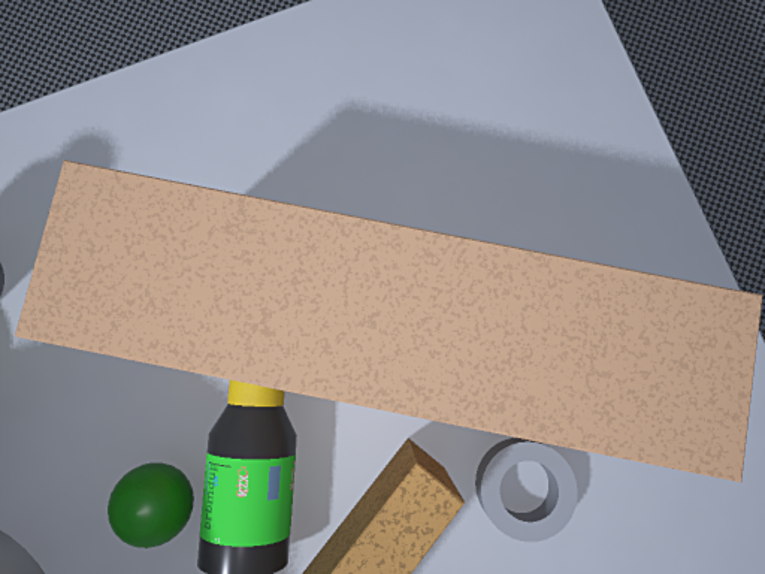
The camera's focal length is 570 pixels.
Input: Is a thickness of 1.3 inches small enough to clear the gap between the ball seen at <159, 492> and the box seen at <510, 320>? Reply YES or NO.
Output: YES.
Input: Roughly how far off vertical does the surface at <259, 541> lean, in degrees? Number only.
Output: 61
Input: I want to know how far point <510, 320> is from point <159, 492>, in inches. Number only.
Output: 8.1
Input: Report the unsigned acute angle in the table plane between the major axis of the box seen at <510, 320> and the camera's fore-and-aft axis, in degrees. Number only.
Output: 80
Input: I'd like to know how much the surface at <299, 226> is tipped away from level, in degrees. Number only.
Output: 0
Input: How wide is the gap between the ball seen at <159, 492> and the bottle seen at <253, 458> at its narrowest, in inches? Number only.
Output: 0.3
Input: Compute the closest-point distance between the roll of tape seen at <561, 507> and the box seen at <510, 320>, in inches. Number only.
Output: 0.4
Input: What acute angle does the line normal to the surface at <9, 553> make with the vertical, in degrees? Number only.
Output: 75
